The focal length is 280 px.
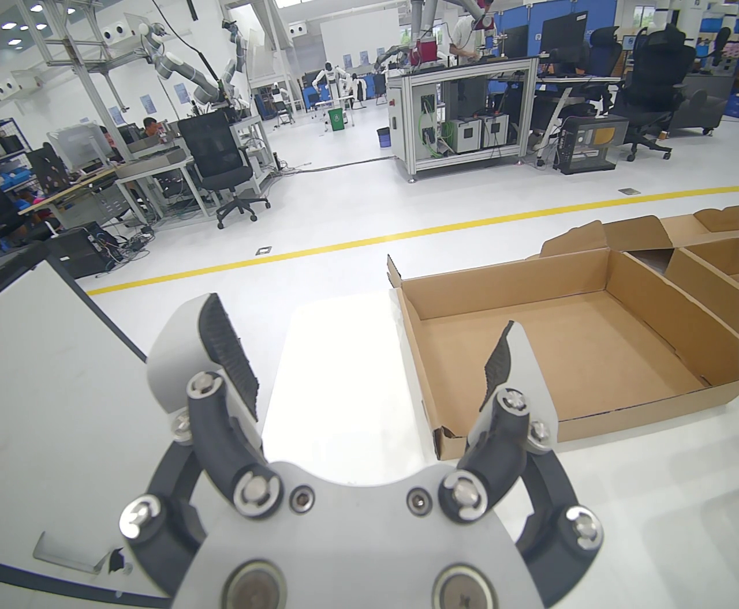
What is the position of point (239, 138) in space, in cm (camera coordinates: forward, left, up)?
(291.5, 131.1, 184.6)

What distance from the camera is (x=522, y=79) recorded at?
251.5cm

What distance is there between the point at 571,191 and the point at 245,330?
2693 mm

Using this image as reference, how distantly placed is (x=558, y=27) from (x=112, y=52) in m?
5.009

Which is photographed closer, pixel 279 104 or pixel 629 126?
pixel 629 126

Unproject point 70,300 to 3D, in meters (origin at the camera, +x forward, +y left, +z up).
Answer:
(0.408, 0.458, 0.013)

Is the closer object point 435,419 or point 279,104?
point 435,419

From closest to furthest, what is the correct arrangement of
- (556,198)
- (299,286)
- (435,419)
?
1. (435,419)
2. (299,286)
3. (556,198)

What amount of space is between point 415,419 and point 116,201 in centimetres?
437.1

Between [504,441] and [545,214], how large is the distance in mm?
2430

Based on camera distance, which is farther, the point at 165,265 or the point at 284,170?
the point at 284,170

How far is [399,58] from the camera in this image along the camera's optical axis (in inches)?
132.57

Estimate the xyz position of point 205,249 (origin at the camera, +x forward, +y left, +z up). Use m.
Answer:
(2.514, 1.432, 0.548)

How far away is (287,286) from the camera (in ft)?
5.943

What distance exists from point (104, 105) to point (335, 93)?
464.4 centimetres

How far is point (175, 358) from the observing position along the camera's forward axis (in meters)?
0.086

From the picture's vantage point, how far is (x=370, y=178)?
320.6cm

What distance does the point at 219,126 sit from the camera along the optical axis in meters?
2.643

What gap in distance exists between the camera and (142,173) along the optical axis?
9.601 feet

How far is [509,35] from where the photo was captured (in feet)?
8.718

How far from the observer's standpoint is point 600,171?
94.36 inches

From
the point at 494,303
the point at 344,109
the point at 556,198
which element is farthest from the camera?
the point at 344,109

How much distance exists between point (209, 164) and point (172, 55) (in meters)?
1.188
